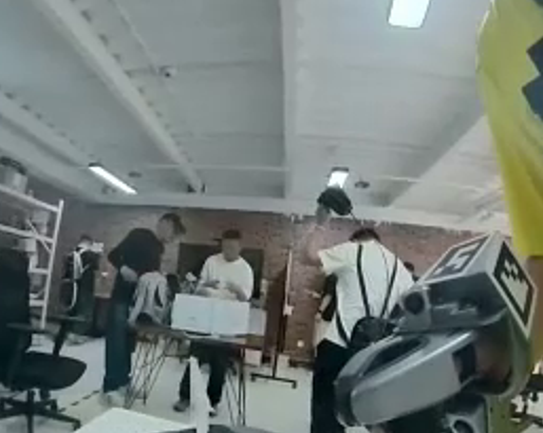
**Camera-to-spot at pixel (246, 58) range?**
2.60 meters

**Of the spot at pixel (161, 66) and the spot at pixel (83, 212), which has the smaller depth?**
The spot at pixel (161, 66)

**closest to cam between the spot at pixel (43, 172) and the spot at pixel (292, 34)?**
The spot at pixel (292, 34)

